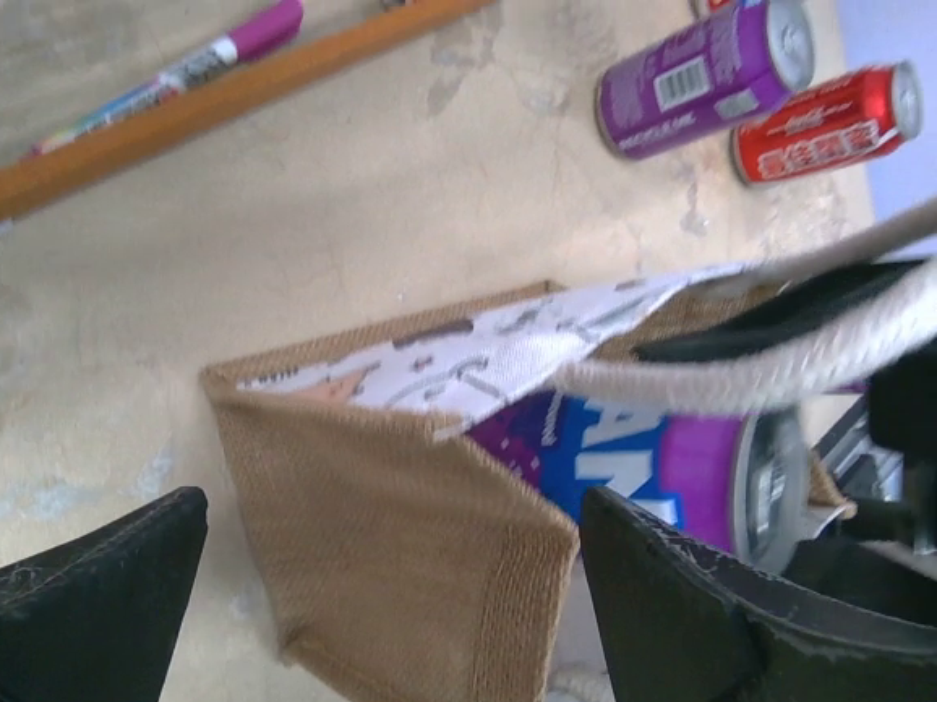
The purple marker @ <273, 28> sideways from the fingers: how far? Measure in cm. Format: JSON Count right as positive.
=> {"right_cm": -5.8}
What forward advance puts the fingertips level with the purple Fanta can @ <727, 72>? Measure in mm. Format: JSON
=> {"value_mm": 279}
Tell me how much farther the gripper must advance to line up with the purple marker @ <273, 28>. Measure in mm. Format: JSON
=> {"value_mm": 222}
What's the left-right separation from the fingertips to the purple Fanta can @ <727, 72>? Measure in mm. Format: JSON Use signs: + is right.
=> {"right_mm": 175}
